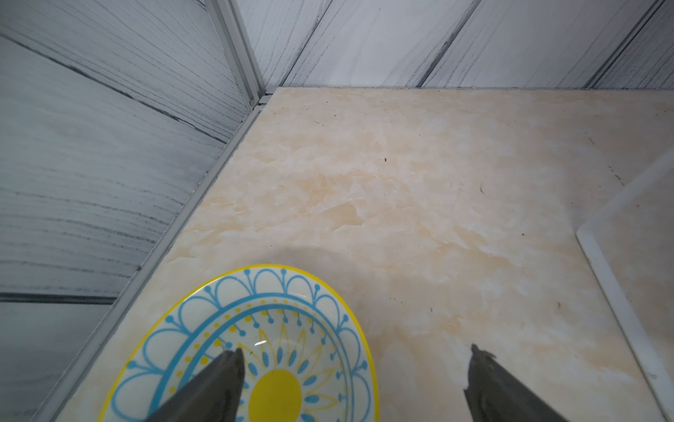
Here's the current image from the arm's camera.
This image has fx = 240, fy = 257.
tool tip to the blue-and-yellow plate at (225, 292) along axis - 1.6 in
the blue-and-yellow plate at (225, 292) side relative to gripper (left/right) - left
